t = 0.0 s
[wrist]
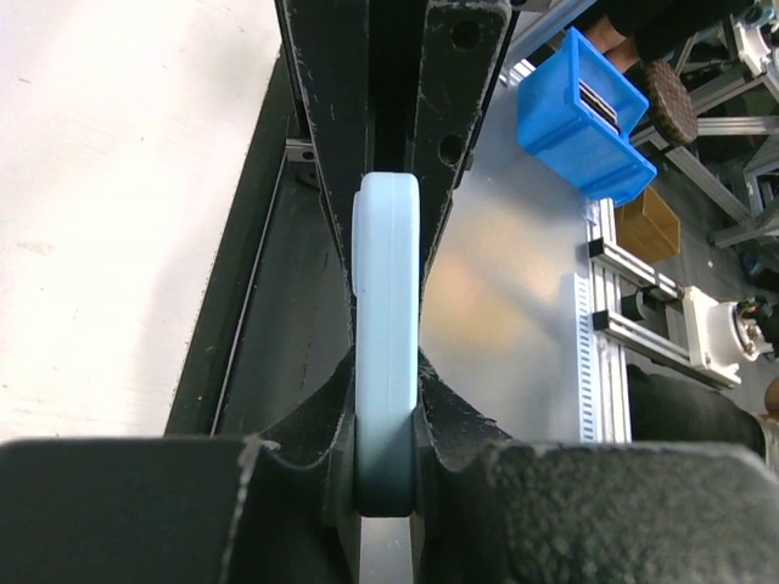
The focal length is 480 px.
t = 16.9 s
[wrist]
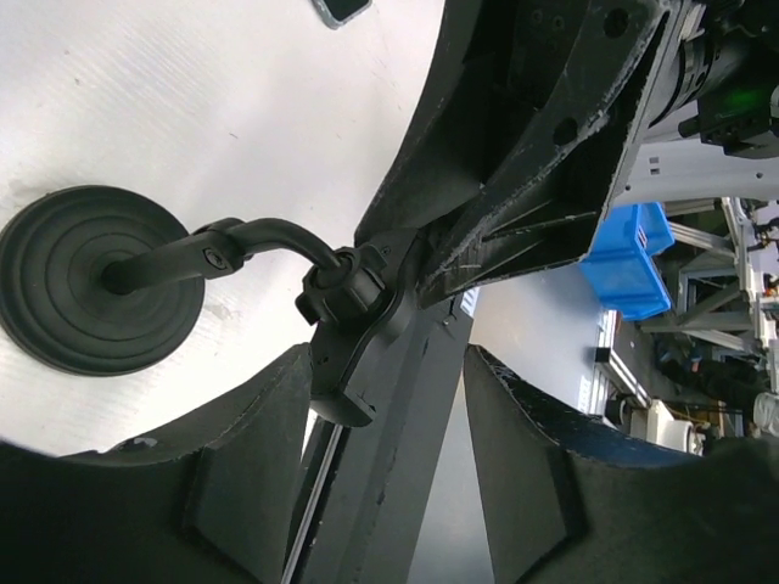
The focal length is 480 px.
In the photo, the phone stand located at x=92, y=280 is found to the left of the gripper.
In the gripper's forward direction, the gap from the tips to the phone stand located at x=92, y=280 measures four inches.
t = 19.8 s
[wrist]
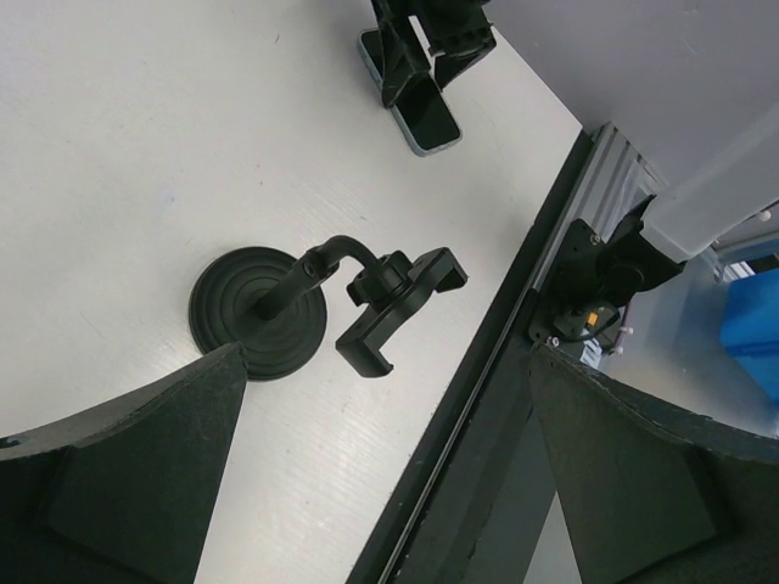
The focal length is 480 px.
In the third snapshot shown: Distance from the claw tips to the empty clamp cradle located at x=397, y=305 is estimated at three inches.
